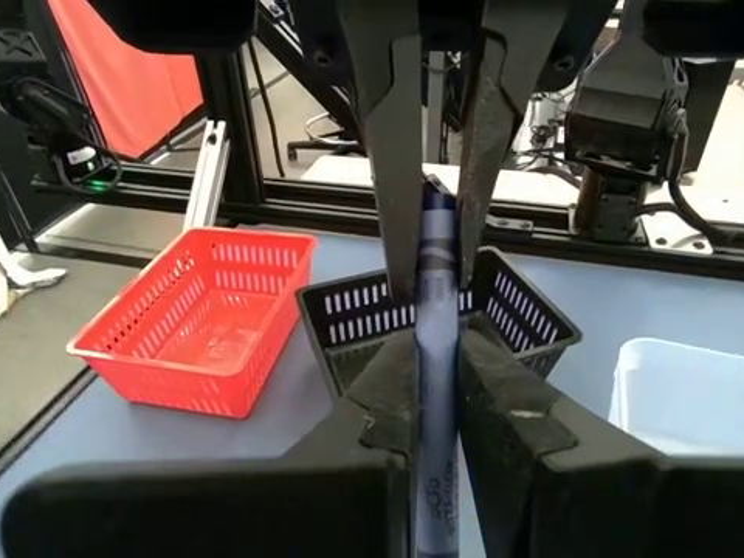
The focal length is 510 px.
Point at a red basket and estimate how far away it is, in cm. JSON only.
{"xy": [182, 341], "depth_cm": 38.9}
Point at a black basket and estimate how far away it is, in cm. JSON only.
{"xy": [351, 315], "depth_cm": 36.6}
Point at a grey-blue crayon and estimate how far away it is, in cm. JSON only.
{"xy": [437, 324], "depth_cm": 10.2}
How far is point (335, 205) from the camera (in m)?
0.545
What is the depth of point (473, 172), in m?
0.106
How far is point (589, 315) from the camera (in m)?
0.407
